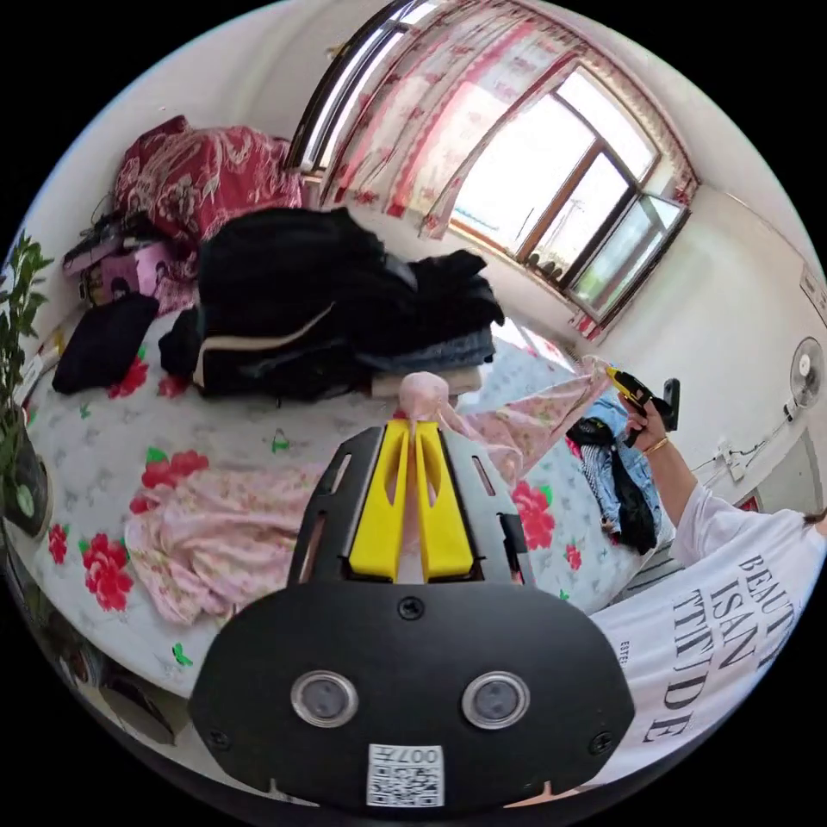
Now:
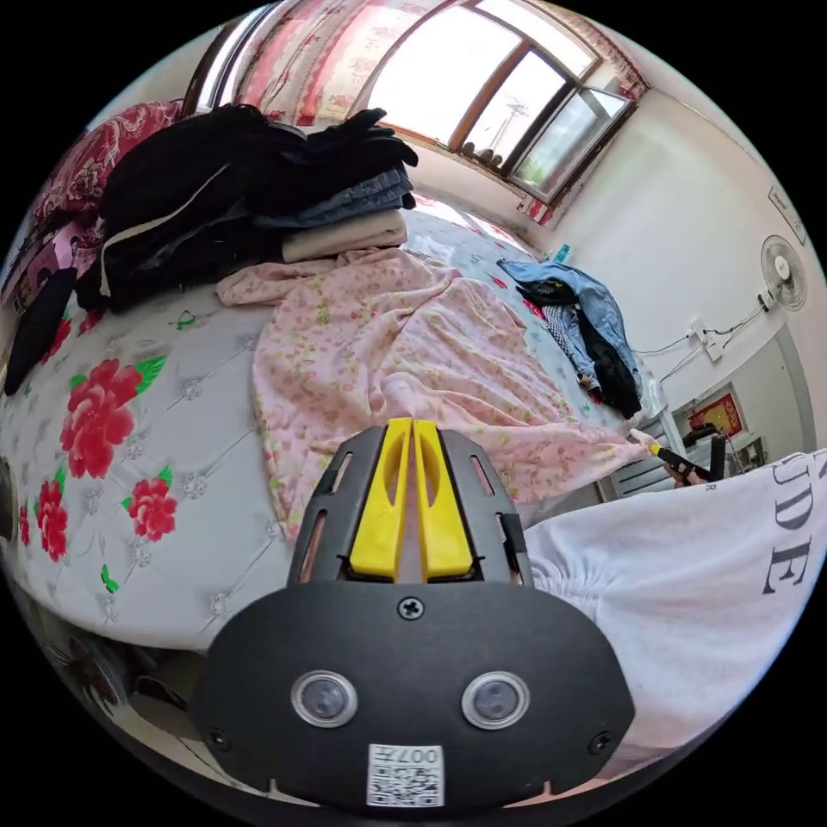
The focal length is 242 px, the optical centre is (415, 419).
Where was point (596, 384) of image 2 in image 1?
[617, 529]
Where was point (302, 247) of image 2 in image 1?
[390, 387]
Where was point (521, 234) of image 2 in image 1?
[569, 349]
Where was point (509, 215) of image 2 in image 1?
[561, 329]
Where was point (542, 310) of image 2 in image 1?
[581, 449]
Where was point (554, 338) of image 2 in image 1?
[587, 481]
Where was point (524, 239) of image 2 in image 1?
[571, 354]
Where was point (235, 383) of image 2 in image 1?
hidden
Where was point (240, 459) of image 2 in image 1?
hidden
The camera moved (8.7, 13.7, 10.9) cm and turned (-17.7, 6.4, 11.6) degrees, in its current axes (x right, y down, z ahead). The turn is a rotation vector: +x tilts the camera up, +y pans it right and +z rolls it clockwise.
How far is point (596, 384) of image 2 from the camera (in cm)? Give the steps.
Same point in image 1: (617, 529)
Lens distortion: too large to triangulate
Depth: about 63.7 cm
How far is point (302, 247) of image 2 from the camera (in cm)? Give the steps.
Same point in image 1: (390, 387)
Lens distortion: too large to triangulate
Depth: about 39.8 cm
